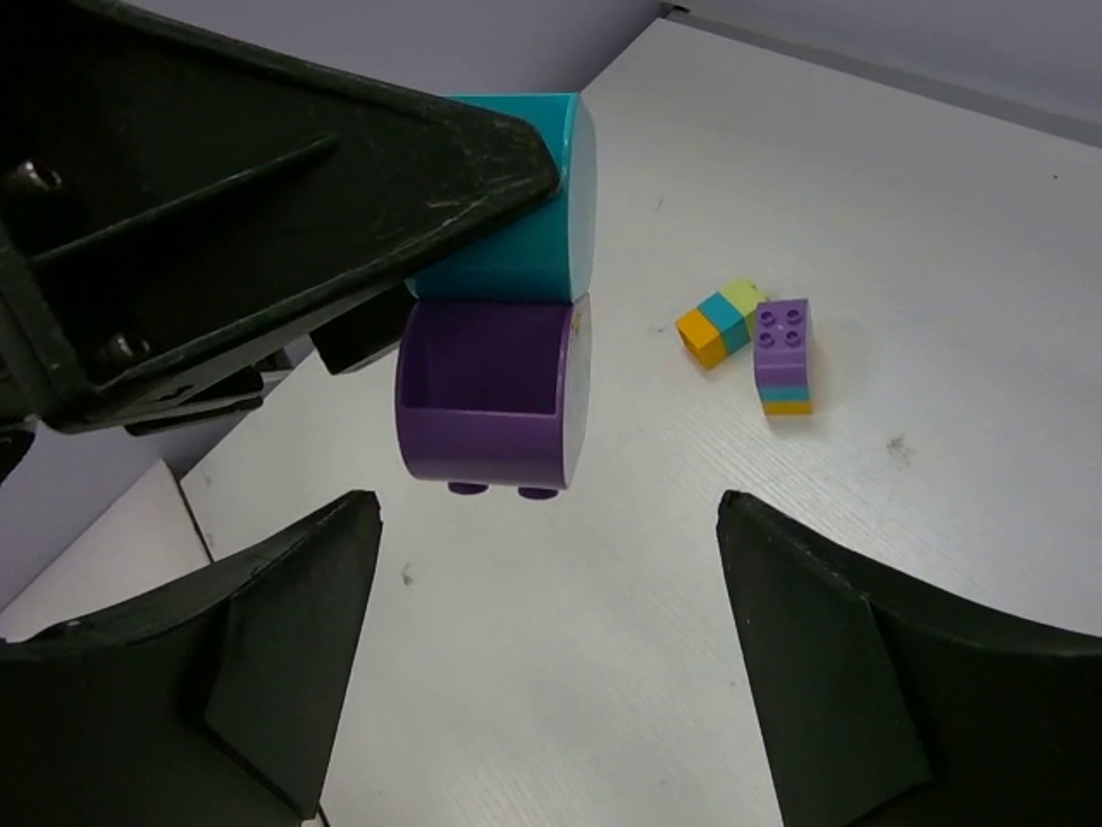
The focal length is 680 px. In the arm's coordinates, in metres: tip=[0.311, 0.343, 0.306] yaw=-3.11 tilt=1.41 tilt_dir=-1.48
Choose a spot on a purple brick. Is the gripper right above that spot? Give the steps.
Purple brick: at (782, 336)
Spot straight below the gripper: (545, 505)
Gap right in the image ≈ 0.059 m
Gap up in the image ≈ 0.200 m
Image right, in the arm's axes = (cos(yaw), sin(yaw)) = (cos(-3.11), sin(-3.11)) = (-1.000, -0.032)
Image up, in the arm's axes = (-sin(yaw), cos(yaw)) = (0.032, -1.000)
Move = gap right × image right + gap up × image up = 0.059 × (-1.000, -0.032) + 0.200 × (0.032, -1.000) = (-0.053, -0.202) m
Target = tip + move = (0.311, 0.343) + (-0.053, -0.202) = (0.258, 0.141) m
Length of the move = √((-0.053)² + (-0.202)²) = 0.209 m
Lined up (within 0.02 m)? 0.209 ≥ 0.02, so no
